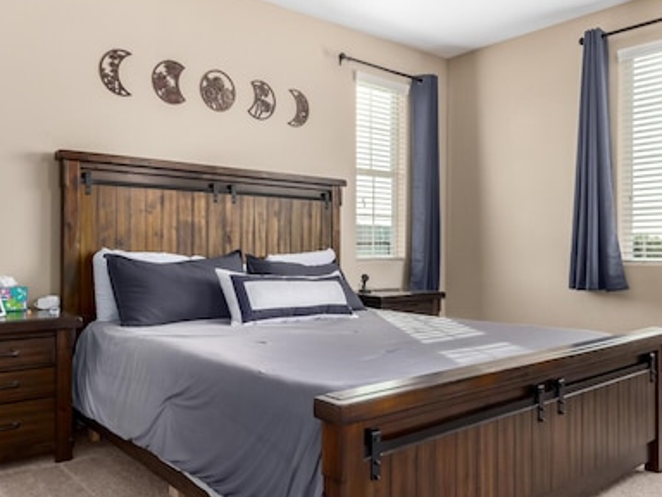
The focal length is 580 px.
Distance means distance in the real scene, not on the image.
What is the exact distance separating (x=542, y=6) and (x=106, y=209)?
3.27 metres

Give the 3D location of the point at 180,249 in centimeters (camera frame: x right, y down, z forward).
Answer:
(-91, 1, 339)

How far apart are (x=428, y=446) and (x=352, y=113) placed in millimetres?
3332

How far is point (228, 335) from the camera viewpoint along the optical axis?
2401 mm

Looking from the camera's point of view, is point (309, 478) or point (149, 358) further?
point (149, 358)

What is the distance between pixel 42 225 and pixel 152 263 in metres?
0.65

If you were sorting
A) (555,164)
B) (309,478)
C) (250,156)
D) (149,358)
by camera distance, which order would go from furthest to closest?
(555,164)
(250,156)
(149,358)
(309,478)

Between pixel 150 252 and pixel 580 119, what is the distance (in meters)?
3.09

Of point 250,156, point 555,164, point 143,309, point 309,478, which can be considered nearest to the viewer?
point 309,478

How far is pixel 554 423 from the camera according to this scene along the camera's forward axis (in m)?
2.10

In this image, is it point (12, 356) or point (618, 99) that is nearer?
point (12, 356)

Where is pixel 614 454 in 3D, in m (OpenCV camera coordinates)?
(1.11, 0.82, 2.44)

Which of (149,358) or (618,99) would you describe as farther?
(618,99)

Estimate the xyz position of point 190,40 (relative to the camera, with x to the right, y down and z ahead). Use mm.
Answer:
(-887, -1300, 3571)

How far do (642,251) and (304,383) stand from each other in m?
3.40

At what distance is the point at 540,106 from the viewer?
185 inches

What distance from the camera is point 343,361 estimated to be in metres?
1.92

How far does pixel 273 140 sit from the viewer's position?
13.3 feet

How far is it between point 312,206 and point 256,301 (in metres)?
1.47

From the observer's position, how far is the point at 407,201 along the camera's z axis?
16.3ft

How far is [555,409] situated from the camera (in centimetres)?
210

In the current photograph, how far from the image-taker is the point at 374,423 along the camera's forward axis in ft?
4.82

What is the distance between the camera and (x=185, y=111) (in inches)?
140
